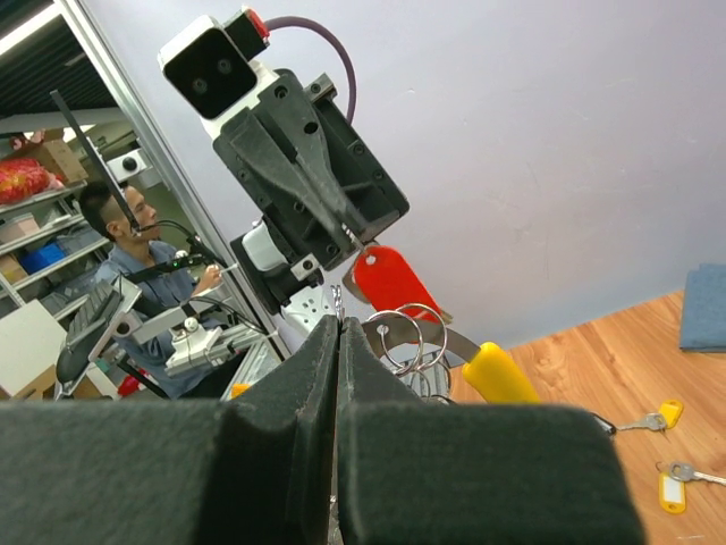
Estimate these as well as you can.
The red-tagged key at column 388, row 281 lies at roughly 17.6 centimeters from the camera.
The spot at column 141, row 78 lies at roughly 73.5 centimeters from the camera.
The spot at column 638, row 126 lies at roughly 69.8 centimeters from the camera.
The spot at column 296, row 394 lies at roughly 8.3 centimeters from the camera.
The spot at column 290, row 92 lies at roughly 23.6 centimeters from the camera.
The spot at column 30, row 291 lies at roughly 381.2 centimeters from the camera.
